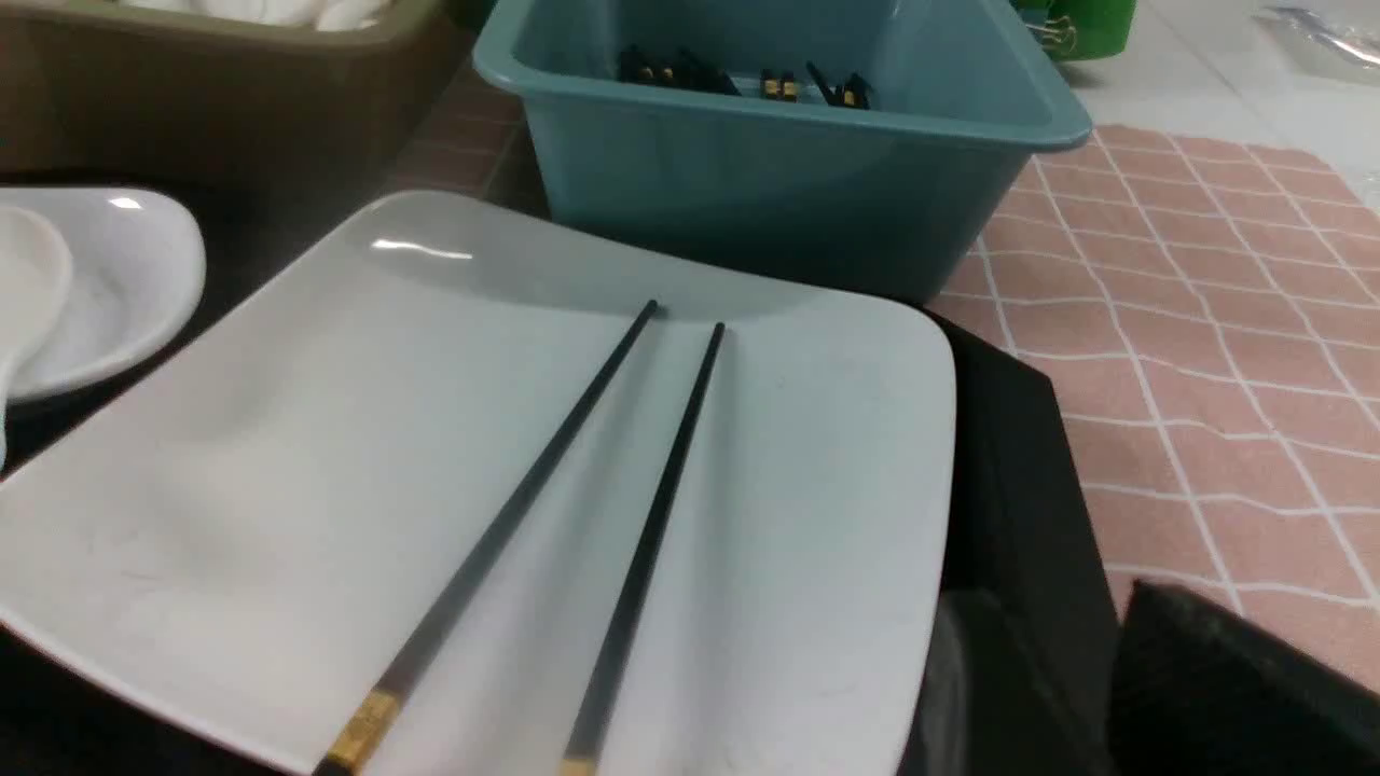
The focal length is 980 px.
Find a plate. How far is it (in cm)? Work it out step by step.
Pixel: (242, 526)
Edge pixels: (17, 471), (948, 500)
Size in pixels = sqrt((948 - 17)^2 + (500 - 471)^2) = 931 px
True size: about 27.2 cm
Depth = focal length * true size / size in pixels = 980 * 27.2 / 931 = 28.6 cm
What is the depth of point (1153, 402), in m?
0.414
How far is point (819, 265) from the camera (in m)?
0.423
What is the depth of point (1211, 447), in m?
0.394
